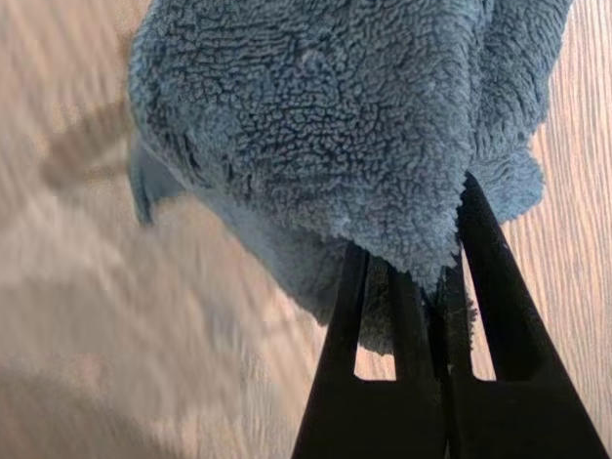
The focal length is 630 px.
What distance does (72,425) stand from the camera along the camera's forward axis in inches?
14.83

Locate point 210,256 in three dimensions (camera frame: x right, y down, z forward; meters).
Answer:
(-0.052, 0.013, 0.345)

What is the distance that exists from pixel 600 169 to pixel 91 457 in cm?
35.2

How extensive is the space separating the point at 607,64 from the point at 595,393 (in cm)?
25.2

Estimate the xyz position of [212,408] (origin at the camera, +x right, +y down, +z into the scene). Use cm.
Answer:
(-5.7, 10.8, 39.1)

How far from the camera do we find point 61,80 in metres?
0.29

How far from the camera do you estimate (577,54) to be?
1.076 feet

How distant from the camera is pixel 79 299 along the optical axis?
0.34 metres

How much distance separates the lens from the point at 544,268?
0.39m

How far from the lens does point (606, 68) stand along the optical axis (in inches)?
13.17

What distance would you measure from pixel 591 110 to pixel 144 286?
26.9 centimetres

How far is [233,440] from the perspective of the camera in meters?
0.41

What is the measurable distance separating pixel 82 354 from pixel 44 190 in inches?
3.83

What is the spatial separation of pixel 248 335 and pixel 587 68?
245 millimetres

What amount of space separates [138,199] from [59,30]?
0.285 feet

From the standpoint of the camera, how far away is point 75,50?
28.7cm

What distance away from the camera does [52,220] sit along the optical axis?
320 mm

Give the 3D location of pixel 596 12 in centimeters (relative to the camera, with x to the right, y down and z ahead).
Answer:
(15.5, -11.7, 31.7)
